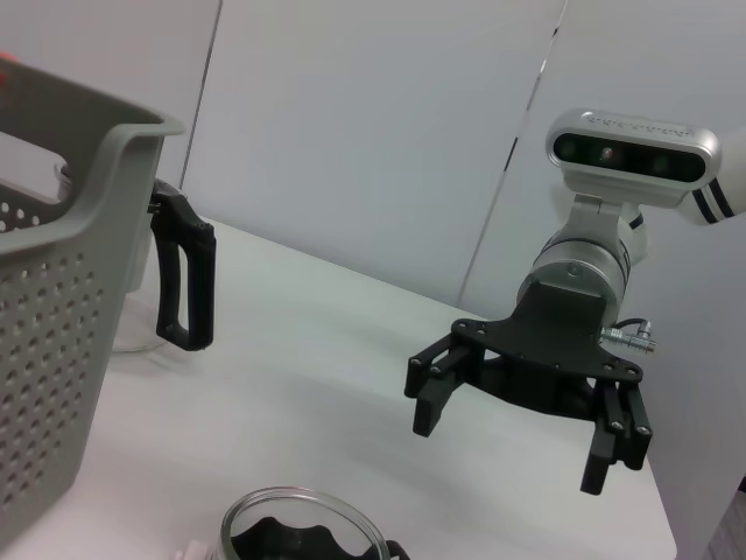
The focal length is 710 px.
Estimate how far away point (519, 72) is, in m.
0.808
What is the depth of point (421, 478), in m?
0.483
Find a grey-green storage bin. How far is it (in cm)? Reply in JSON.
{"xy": [68, 250], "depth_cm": 26.9}
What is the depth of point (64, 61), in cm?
89.0
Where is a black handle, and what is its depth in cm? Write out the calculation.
Pixel: (177, 228)
Endpoints: (181, 194), (190, 350)
Size in pixels = sqrt((190 - 181)^2 + (350 - 194)^2) = 156 px
Physical size ≈ 11.1 cm
Distance = focal length * physical size / size in pixels = 710 * 11.1 / 156 = 50.5 cm
